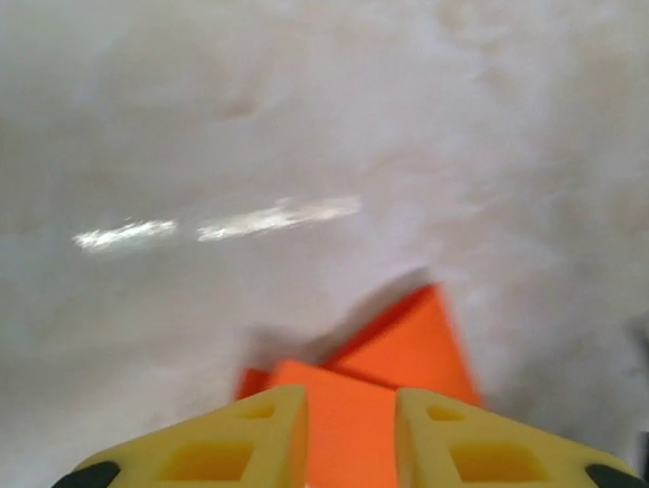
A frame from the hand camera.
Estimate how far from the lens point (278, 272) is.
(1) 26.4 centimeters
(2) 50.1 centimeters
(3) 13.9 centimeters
3

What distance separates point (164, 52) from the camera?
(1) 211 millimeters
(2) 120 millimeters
2

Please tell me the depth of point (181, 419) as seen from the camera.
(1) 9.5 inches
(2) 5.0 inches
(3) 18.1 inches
2

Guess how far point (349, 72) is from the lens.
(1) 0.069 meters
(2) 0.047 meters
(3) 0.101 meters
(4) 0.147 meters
4

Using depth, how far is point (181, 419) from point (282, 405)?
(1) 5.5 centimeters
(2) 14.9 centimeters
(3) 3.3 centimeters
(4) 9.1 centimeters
1

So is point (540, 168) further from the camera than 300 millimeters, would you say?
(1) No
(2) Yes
1

